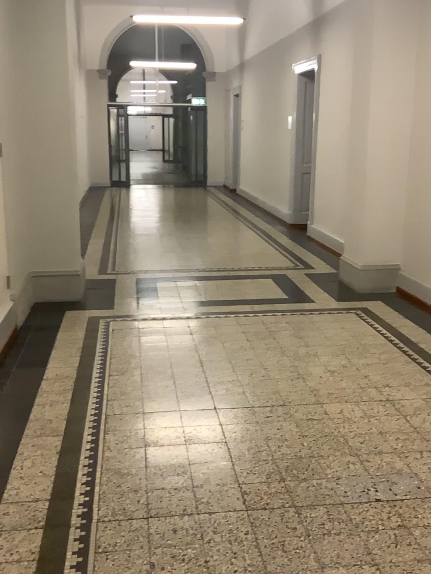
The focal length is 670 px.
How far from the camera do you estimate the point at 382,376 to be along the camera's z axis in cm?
420

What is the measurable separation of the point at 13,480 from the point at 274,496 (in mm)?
1140

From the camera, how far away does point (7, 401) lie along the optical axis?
3.77 metres

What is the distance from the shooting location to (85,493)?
9.47ft

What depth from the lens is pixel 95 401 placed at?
3.80 meters

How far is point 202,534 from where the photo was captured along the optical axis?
2.60 m

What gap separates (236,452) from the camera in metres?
3.25

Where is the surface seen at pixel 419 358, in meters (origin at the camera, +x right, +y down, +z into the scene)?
(1.38, 0.48, 4.53)

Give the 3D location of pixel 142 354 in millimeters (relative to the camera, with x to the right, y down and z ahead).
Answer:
(-488, 455, 4529)

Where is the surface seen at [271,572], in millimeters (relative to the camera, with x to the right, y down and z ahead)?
(197, 998, 2389)

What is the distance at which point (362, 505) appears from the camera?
110 inches

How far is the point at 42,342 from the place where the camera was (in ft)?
15.5

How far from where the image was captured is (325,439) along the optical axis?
3.38m
